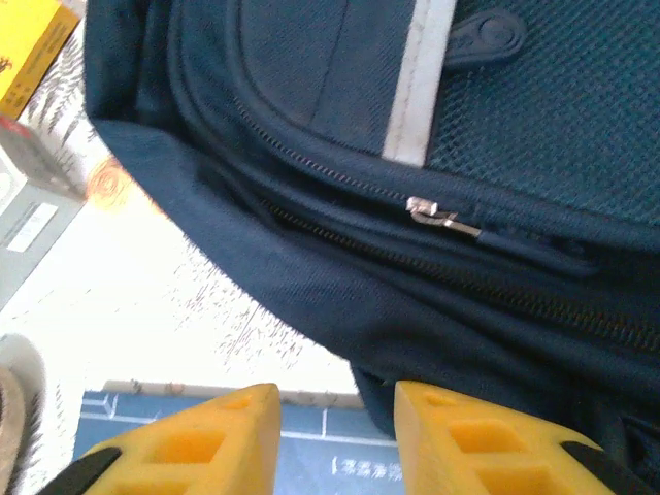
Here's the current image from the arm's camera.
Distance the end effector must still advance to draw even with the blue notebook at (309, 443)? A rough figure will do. 0.03 m.
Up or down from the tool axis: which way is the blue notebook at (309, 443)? Down.
